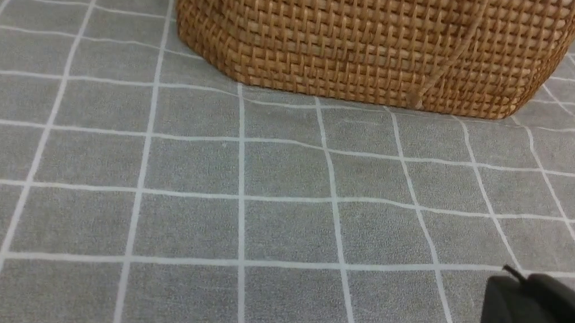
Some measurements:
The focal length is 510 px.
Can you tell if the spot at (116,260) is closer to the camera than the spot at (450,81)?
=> yes
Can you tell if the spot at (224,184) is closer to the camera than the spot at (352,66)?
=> yes
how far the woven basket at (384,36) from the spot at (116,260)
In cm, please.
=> 19.3 cm
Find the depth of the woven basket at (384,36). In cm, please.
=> 30.5 cm
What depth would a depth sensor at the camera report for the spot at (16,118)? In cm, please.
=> 27.1 cm
